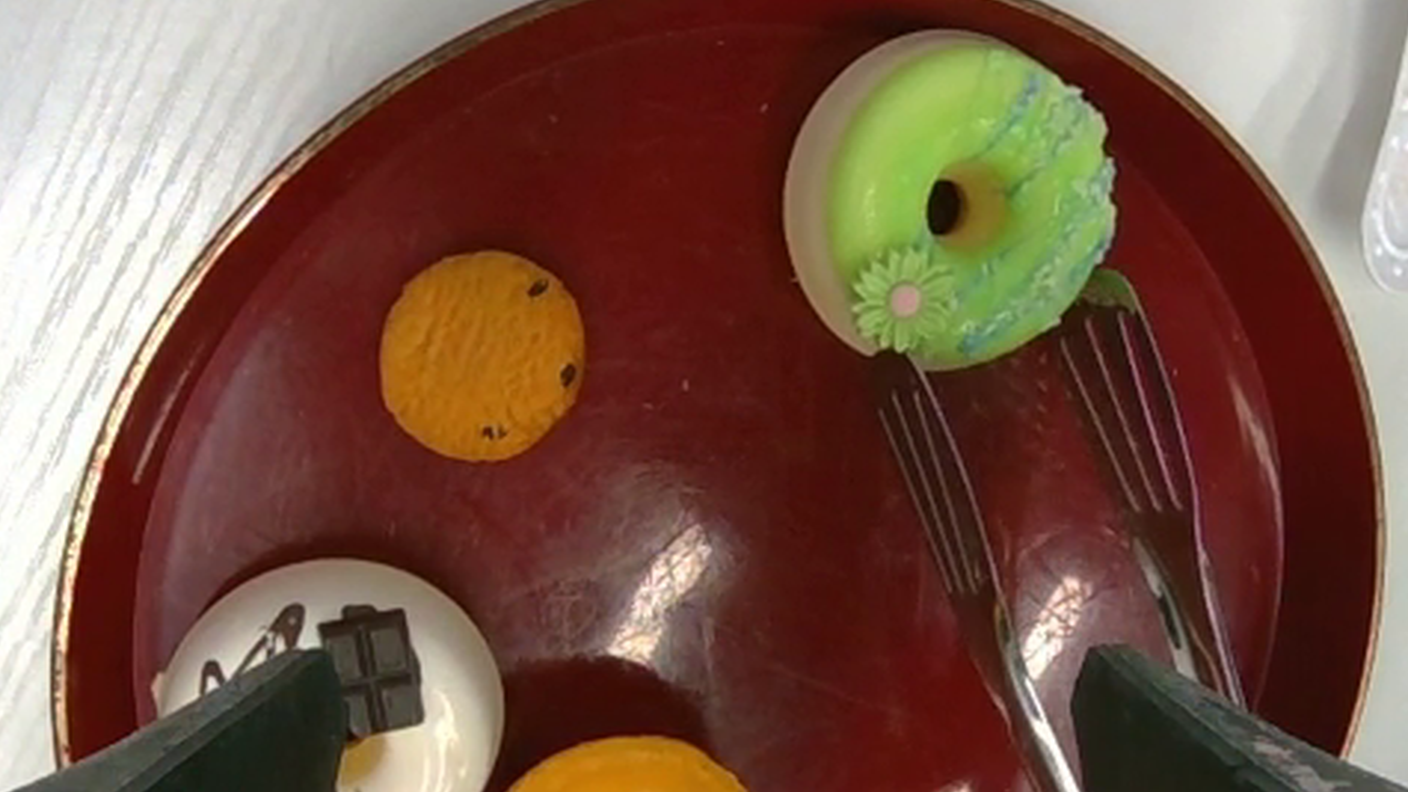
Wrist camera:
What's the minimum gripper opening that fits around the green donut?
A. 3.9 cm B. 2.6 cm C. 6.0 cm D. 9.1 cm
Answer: C
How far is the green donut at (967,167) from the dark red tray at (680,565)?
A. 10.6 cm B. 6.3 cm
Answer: A
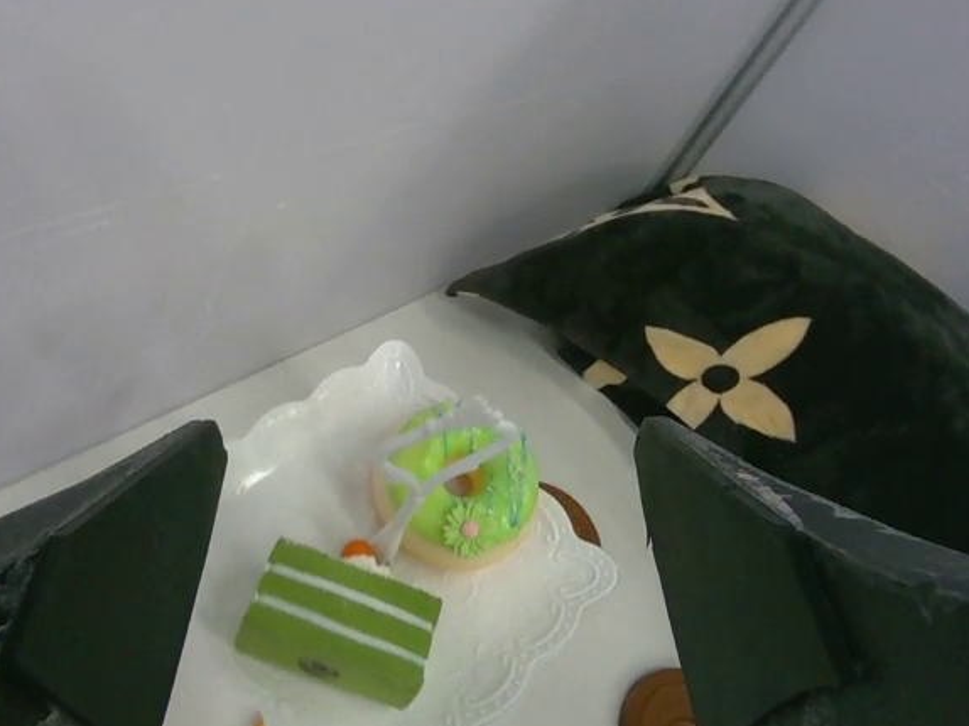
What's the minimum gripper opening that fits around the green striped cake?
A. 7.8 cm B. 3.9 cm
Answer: B
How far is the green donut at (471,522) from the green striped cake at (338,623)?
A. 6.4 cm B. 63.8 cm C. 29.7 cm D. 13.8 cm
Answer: A
